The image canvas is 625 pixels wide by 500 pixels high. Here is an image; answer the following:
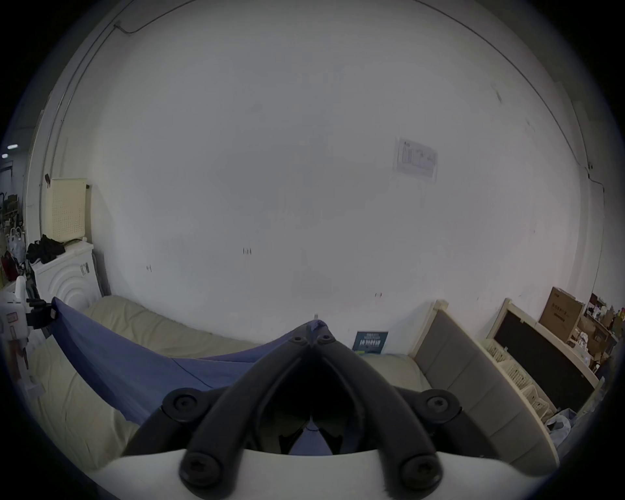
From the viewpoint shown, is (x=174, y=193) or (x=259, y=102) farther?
(x=174, y=193)

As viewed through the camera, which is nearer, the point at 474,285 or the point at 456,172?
the point at 456,172

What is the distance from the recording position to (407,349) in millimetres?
890

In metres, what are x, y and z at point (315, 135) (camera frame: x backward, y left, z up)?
(-0.652, -0.010, 0.463)

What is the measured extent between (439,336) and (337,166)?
881 millimetres

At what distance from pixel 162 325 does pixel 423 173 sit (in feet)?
4.973

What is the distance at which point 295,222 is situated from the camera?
28.98 inches

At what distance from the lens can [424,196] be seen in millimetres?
703

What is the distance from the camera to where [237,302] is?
2.677 feet

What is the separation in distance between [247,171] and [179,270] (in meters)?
0.603

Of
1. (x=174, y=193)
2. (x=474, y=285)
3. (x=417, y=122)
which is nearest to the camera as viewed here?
(x=417, y=122)

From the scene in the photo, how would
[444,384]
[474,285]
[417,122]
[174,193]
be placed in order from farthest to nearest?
1. [474,285]
2. [174,193]
3. [417,122]
4. [444,384]

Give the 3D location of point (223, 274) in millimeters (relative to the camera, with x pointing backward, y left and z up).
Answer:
(-786, 414, -111)

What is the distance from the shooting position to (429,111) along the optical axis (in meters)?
0.599

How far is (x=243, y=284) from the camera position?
2.615 feet

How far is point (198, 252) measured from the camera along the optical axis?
2.504 ft

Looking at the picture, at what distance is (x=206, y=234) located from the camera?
2.446ft

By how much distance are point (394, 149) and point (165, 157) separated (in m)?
1.084

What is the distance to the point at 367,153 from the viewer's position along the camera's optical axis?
0.669 meters

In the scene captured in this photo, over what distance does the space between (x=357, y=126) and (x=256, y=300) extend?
0.888m

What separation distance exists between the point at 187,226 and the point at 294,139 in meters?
0.620

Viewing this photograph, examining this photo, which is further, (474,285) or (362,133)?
(474,285)

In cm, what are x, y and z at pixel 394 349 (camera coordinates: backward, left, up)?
(-88.8, -46.1, -56.1)
